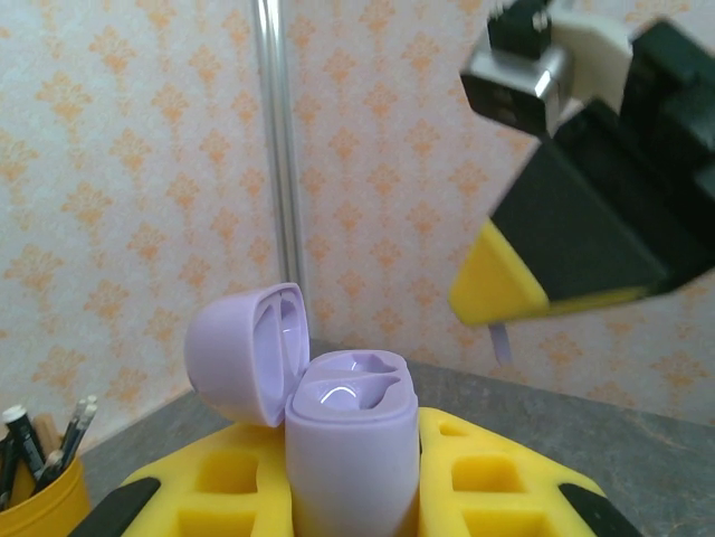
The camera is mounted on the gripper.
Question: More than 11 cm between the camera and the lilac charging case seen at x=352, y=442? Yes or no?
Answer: No

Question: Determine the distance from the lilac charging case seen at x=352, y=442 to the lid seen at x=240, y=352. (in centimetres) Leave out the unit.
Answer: 1.9

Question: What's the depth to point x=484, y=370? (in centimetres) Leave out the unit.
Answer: 71.0

